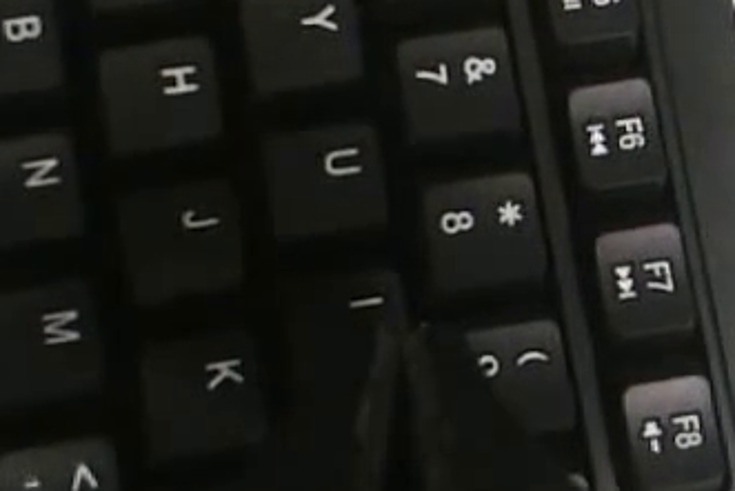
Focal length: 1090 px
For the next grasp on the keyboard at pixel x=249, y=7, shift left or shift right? left
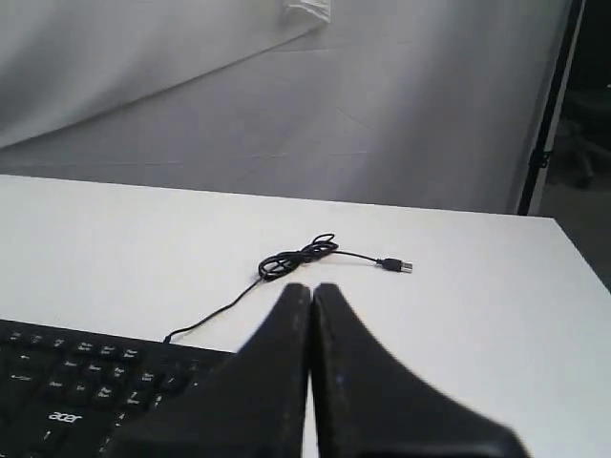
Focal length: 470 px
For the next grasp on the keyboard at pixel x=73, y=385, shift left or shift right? left
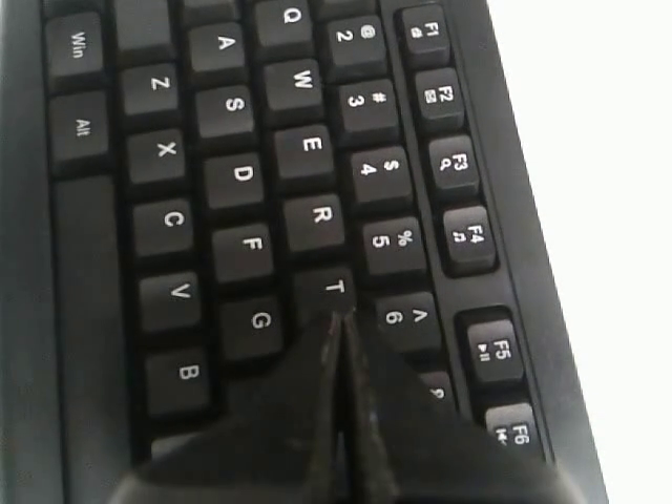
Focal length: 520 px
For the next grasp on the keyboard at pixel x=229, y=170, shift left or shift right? left
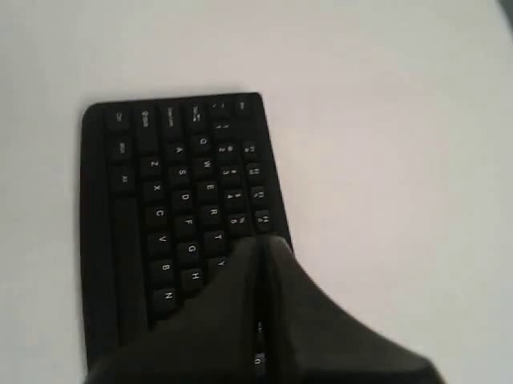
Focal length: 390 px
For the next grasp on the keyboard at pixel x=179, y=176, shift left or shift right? left
